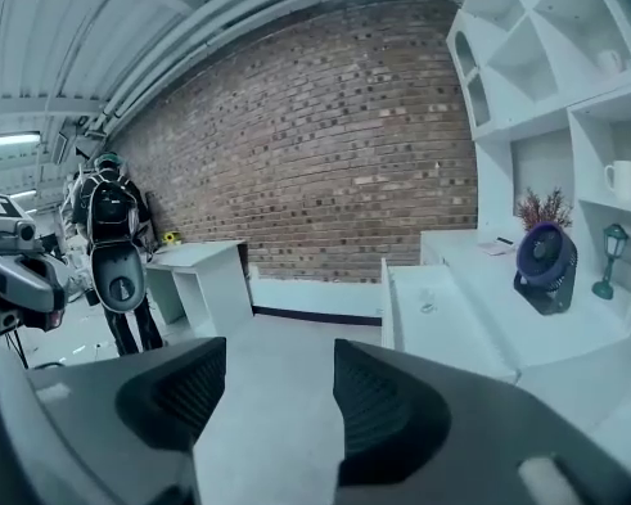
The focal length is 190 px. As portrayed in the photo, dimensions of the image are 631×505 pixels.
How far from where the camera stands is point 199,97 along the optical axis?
4.208 ft

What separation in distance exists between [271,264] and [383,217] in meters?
0.961

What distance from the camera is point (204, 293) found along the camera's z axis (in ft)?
3.854

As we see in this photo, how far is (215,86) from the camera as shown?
1.226 meters

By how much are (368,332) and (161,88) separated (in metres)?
3.116

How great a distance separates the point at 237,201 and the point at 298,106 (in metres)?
0.899

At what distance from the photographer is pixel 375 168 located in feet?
3.960

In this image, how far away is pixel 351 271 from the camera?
1.471 meters

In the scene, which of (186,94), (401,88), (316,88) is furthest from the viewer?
(186,94)

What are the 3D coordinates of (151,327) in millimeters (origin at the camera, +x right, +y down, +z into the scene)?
(-1288, 617, 1159)

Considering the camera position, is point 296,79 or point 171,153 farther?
point 171,153

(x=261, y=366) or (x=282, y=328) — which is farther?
(x=282, y=328)

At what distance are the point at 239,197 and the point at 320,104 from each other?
95.4cm

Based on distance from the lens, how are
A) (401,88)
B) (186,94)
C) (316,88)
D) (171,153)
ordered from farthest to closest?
1. (171,153)
2. (186,94)
3. (316,88)
4. (401,88)

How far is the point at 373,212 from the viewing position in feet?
4.270

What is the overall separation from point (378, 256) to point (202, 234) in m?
1.646

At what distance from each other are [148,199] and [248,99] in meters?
1.794

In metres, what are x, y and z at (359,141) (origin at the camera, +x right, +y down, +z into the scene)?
(0.303, -0.717, 1.176)

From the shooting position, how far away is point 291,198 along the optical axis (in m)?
1.411

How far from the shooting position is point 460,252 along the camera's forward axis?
77.3cm

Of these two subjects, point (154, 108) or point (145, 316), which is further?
point (154, 108)

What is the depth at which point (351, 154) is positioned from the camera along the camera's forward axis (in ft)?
3.982

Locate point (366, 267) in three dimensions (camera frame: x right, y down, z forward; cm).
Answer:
(38.0, 11.3, 143.2)
